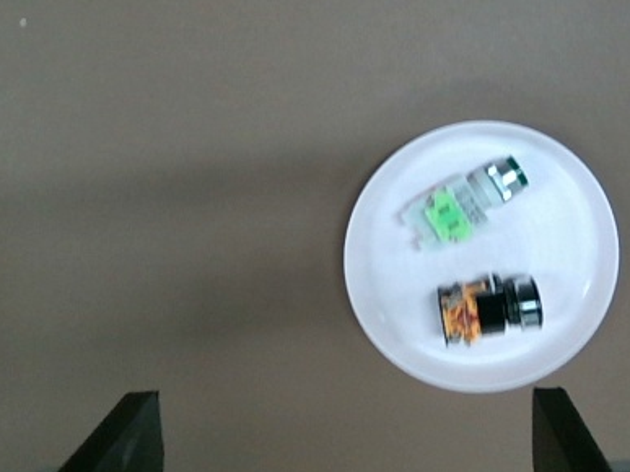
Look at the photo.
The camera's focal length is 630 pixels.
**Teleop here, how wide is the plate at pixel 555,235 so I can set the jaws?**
I'd say 18.6 centimetres.

